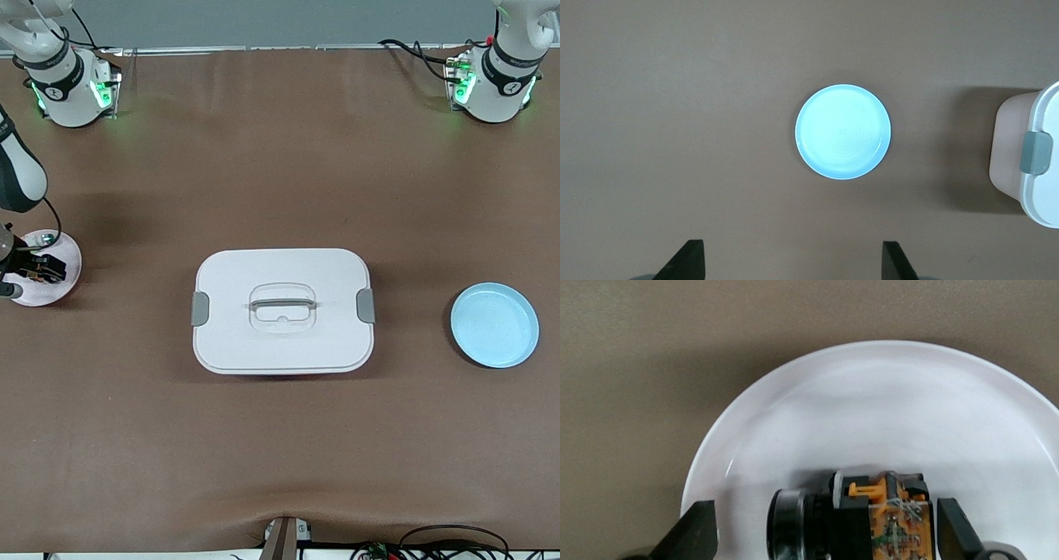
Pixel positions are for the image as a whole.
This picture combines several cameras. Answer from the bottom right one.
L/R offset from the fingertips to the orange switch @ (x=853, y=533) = 12 millimeters right
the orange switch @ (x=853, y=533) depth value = 149 millimeters
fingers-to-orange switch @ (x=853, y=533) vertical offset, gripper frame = 4 millimeters down
